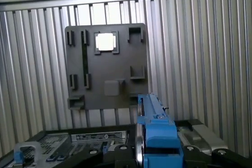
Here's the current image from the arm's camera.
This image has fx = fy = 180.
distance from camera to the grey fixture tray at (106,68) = 45.7 centimetres.
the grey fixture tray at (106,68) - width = 20.6 centimetres.
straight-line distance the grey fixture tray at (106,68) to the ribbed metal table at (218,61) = 29.3 centimetres.
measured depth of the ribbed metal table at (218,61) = 46.7 centimetres.
